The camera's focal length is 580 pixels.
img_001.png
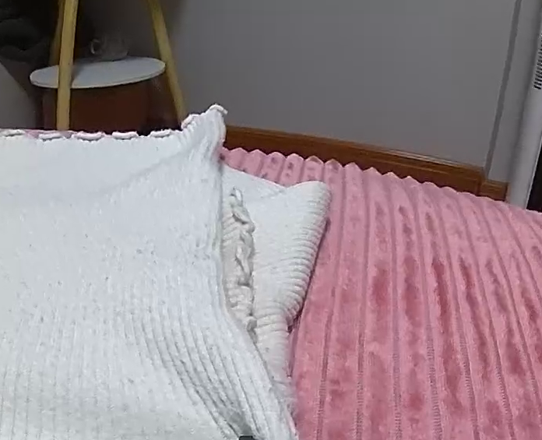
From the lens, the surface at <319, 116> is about 6 ft away.
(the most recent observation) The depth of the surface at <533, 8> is 4 ft.
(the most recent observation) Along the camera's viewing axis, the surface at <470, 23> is 5 ft out.
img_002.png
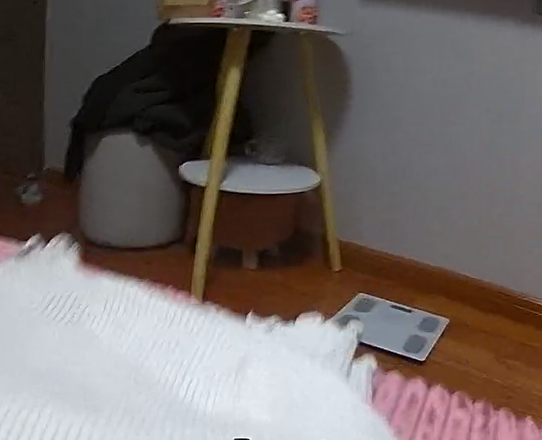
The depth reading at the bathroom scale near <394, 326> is 5 ft.
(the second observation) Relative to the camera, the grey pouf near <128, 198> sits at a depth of 6 ft.
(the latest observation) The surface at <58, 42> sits 7 ft from the camera.
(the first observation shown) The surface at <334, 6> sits 5 ft from the camera.
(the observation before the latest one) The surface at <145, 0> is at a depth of 5 ft.
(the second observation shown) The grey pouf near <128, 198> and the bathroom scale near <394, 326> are 3 ft apart.
